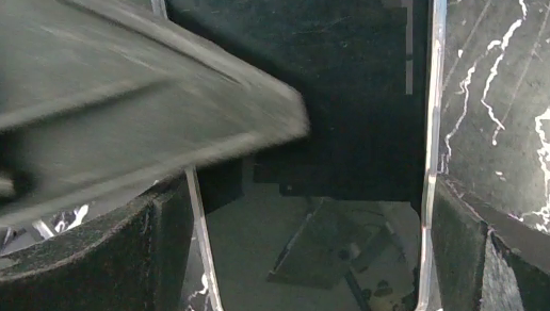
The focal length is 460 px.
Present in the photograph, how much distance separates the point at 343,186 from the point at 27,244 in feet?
1.472

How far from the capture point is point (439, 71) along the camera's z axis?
121mm

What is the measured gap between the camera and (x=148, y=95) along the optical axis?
0.119 metres

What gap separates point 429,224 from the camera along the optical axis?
140mm

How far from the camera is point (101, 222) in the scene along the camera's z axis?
0.364 feet

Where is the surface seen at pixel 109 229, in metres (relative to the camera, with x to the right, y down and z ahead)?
(-0.034, 0.015, 0.104)

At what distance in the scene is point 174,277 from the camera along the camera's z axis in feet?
0.414

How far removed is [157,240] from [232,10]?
61 millimetres

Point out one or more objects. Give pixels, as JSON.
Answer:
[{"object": "clear case", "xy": [297, 61]}]

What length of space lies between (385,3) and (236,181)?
68 millimetres

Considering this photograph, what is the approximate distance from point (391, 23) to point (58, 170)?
9.1cm

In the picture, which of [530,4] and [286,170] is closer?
[286,170]

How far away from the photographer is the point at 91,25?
0.373 feet

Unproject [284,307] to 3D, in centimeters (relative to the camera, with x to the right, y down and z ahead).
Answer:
(0.4, 5.2, 16.1)

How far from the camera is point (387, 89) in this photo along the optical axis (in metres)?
0.123

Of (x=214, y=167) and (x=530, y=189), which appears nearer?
(x=214, y=167)

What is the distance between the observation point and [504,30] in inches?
9.85

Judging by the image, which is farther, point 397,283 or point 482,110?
point 482,110
